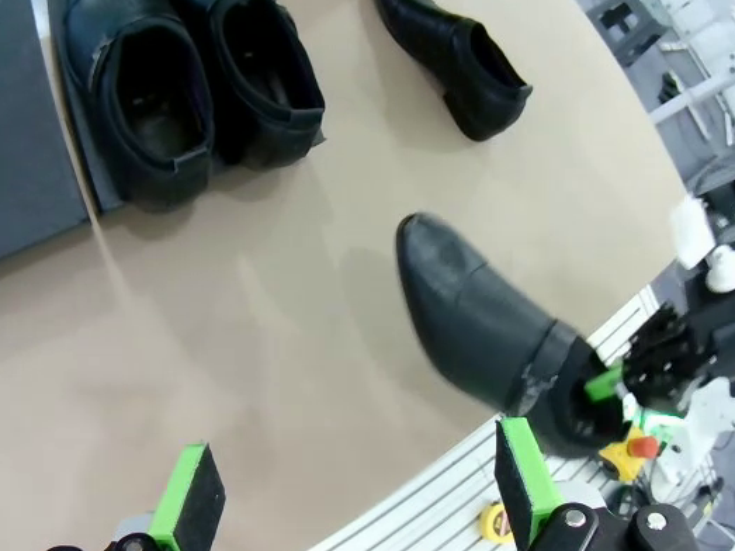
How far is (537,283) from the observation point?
614mm

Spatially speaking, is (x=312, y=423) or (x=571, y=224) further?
(x=571, y=224)

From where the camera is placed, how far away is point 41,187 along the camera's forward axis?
34.2 cm

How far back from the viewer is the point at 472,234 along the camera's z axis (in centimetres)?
59.0

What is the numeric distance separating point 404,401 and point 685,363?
0.274 metres

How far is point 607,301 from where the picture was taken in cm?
66.3

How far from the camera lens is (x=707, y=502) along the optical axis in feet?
2.701

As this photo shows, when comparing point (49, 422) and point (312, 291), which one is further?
point (312, 291)

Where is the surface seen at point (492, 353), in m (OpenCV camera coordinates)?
(0.098, 0.060, 0.388)

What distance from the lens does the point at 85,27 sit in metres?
0.320

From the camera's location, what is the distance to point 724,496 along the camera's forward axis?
6.644 ft

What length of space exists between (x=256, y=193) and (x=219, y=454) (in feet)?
0.832

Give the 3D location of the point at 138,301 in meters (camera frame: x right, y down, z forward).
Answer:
(-0.205, 0.022, 0.424)

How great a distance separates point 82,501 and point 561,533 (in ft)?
1.373

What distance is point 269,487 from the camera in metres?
0.429

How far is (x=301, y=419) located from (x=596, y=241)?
486mm

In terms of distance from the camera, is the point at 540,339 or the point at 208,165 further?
the point at 540,339

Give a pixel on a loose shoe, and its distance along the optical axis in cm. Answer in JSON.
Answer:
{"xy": [453, 47], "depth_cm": 55.2}
